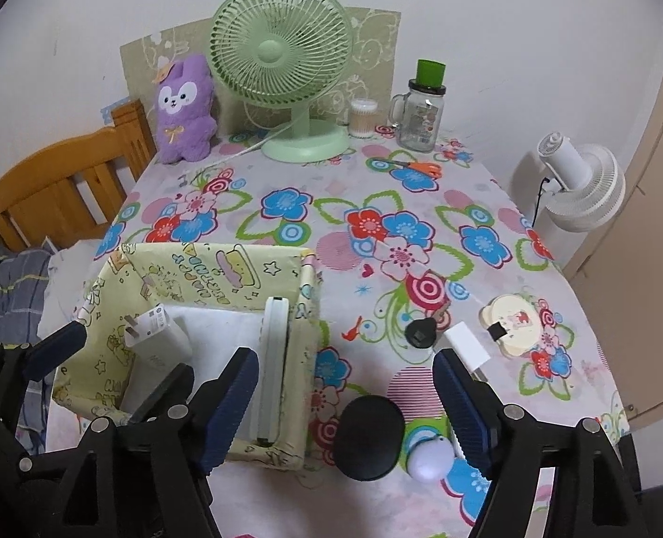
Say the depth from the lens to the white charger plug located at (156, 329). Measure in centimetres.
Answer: Depth: 21.1 centimetres.
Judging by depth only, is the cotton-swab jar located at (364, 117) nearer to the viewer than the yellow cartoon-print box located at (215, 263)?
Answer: no
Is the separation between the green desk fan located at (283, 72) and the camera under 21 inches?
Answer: yes
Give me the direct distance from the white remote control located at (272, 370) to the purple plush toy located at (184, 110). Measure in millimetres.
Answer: I get 505 millimetres.
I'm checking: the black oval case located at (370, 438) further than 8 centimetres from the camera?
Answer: yes
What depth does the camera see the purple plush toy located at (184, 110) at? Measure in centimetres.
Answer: That's 44.4 centimetres.
